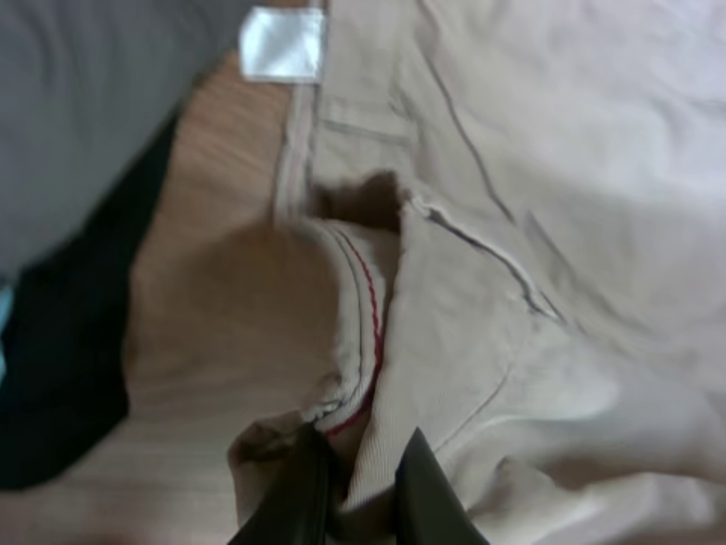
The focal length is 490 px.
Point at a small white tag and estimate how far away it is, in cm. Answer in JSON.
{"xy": [282, 32], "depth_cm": 26.1}
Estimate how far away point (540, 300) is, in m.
0.29
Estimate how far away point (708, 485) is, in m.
0.30
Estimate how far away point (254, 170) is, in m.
0.26
